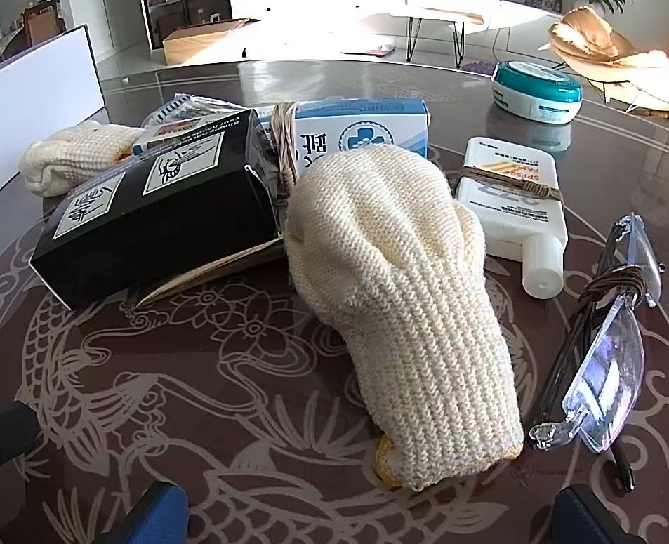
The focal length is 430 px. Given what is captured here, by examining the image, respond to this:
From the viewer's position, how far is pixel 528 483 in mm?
103

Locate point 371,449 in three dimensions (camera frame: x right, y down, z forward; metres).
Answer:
(0.010, 0.050, 0.116)

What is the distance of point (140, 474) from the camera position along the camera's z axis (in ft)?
0.368

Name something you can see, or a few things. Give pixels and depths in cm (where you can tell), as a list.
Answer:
- safety glasses [599, 352]
- black box [150, 218]: 14.5 cm

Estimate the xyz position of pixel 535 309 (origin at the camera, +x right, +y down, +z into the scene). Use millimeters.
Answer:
(76, 12, 152)

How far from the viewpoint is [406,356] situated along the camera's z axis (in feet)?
0.342

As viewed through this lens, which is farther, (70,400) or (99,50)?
(99,50)

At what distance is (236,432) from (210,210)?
7.6 centimetres

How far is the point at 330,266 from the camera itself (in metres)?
0.119

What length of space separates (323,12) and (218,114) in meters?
2.706

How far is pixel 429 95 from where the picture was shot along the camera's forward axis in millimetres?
327

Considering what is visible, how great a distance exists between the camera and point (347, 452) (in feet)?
0.378

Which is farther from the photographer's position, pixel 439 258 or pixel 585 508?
pixel 439 258

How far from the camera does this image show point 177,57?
2543mm

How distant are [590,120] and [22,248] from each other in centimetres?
42.9

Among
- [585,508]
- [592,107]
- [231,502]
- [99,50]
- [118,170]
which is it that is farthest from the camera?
[99,50]

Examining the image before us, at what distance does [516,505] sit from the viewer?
0.099 metres

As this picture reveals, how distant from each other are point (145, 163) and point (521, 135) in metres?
0.236
